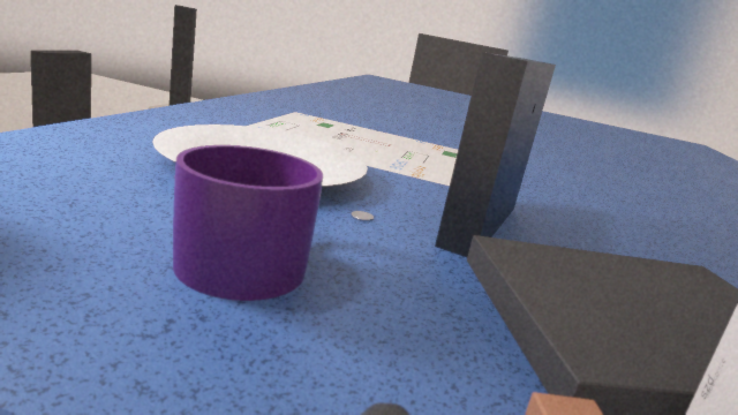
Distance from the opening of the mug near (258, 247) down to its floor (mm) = 59
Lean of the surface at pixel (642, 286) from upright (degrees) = 90
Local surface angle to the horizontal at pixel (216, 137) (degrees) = 19
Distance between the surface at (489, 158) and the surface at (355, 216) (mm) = 117
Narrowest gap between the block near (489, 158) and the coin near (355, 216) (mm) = 56
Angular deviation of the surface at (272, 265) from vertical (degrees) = 2
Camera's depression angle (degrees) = 19
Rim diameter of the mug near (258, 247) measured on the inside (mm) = 72
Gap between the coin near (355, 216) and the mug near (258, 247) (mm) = 64
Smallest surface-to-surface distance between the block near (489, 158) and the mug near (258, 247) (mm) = 98
